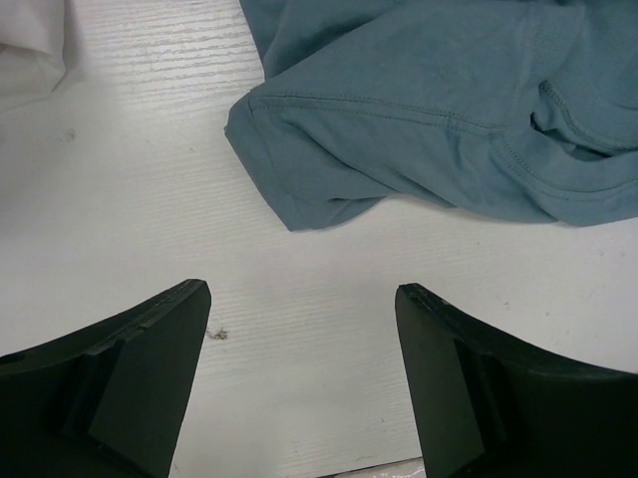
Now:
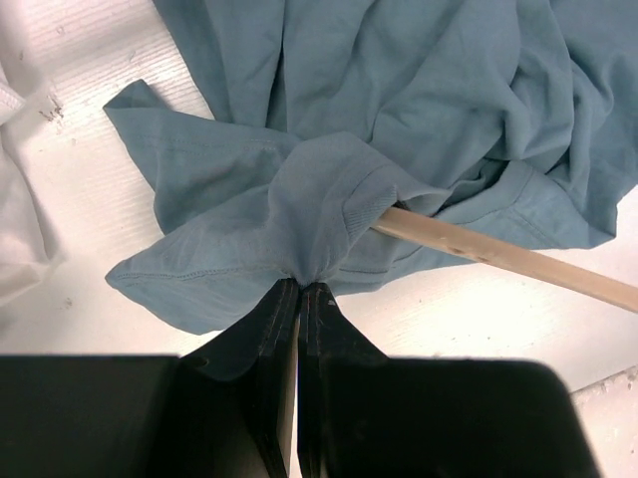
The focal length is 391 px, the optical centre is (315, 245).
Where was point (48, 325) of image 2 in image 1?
[40, 157]
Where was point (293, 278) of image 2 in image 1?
moved
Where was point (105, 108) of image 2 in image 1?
out of view
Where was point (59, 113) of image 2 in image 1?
out of view
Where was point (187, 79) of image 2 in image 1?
out of view
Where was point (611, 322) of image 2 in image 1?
out of view
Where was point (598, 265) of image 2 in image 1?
out of view
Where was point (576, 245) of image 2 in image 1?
out of view
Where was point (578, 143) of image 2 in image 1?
out of view
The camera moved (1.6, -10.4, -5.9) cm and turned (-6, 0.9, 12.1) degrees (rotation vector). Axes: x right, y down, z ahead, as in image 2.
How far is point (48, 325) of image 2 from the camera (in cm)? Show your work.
In image 1: (40, 157)
Lens distortion: small
Without the rotation = (40, 157) rotated by (6, -0.9, -12.1) degrees = (7, 175)
Shift in y = 175 - 325 = -150 px
Pixels from centre = 175 - 245 = -70 px
Depth = (focal length * move down - pixels from centre * move ahead) / shift = (391 * (-10.4) - (-70) * (-5.9)) / (-150) = (-4066.4 - 413) / (-150) = -4479.4 / (-150) = 29.9 cm
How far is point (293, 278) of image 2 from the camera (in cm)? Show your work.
In image 1: it moved, so can't triangulate
Depth by eye ≈ 14.3 cm
